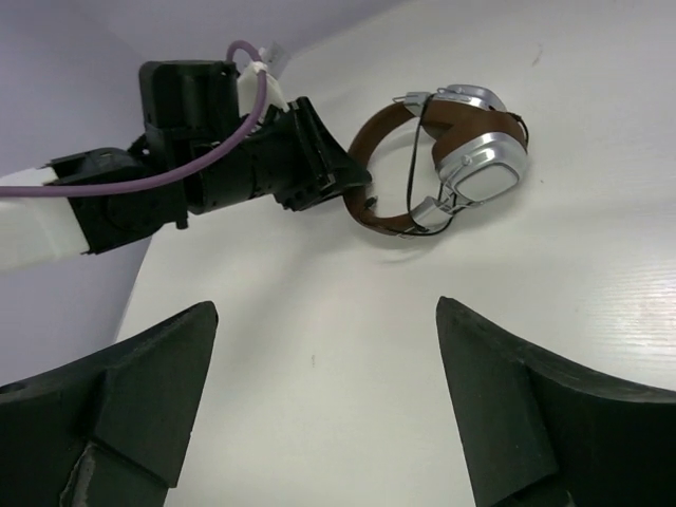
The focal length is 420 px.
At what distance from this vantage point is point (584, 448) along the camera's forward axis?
0.061 metres

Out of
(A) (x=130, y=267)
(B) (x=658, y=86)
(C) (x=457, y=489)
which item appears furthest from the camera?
(A) (x=130, y=267)

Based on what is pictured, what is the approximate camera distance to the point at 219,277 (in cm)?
59.1

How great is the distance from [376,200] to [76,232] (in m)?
0.290

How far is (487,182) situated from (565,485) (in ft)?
1.035

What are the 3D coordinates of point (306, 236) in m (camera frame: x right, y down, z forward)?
(-0.041, -0.025, 0.517)

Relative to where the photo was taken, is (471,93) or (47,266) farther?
(47,266)

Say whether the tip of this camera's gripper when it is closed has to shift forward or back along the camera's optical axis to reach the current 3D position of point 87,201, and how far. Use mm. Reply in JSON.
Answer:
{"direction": "forward", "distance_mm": 132}

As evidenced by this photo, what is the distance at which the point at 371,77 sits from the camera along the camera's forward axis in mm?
573

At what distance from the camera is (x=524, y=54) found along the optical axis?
432mm

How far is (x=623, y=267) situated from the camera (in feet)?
0.981

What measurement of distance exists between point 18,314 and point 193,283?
0.293 metres

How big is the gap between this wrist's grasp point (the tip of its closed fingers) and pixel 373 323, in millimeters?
264

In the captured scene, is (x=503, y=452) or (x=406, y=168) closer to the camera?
(x=503, y=452)

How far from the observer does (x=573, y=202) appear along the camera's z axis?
1.114 ft

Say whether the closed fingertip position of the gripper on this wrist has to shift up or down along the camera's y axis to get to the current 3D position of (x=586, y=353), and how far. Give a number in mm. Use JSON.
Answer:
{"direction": "down", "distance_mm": 49}

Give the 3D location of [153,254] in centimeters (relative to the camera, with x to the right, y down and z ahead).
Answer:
(-33.0, -0.5, 73.6)

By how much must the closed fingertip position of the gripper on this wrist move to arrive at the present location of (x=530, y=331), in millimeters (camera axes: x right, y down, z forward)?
(152, 38, 170)

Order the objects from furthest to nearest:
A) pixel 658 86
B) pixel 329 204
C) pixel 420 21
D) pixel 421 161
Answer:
pixel 420 21, pixel 329 204, pixel 421 161, pixel 658 86

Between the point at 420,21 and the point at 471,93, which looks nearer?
the point at 471,93

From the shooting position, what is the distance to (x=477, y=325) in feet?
0.378

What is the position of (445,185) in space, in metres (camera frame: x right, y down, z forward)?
(0.092, -0.062, 0.366)

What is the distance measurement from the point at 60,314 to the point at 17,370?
0.101m

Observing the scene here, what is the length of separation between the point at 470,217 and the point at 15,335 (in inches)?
27.47

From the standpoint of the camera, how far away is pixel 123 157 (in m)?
0.308

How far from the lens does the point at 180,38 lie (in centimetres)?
75.7

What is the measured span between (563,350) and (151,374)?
0.958 feet
